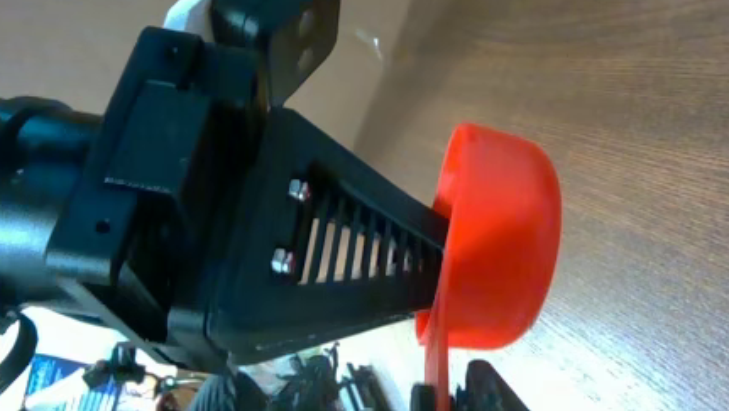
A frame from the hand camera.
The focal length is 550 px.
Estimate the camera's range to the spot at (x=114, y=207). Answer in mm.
113 millimeters

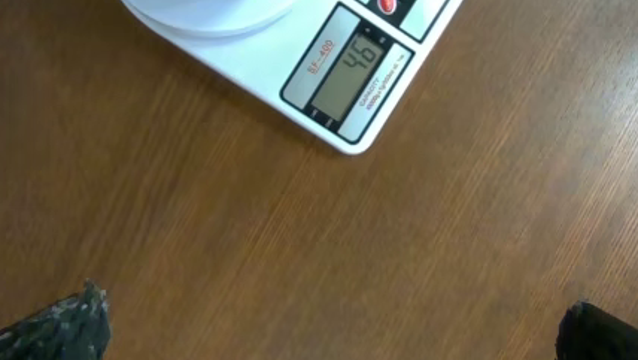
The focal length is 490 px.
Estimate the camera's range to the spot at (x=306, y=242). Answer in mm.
307 millimeters

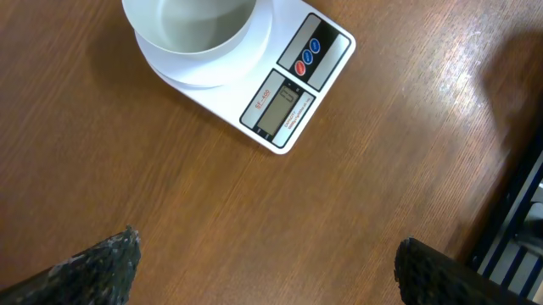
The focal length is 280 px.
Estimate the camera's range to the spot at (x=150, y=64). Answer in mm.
292 millimeters

